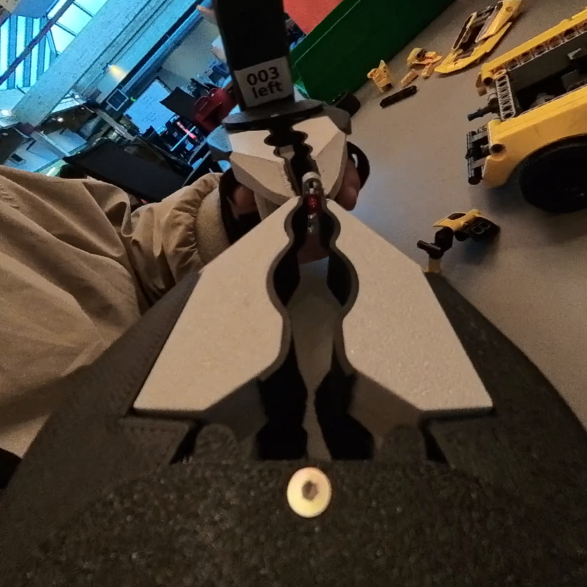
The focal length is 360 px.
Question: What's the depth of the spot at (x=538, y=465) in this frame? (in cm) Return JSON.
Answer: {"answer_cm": 5.8}

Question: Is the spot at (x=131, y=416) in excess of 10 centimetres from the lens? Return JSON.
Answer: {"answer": false}

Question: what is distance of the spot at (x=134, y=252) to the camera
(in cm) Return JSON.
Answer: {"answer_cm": 43.3}

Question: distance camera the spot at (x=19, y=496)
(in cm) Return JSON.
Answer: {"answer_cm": 6.1}

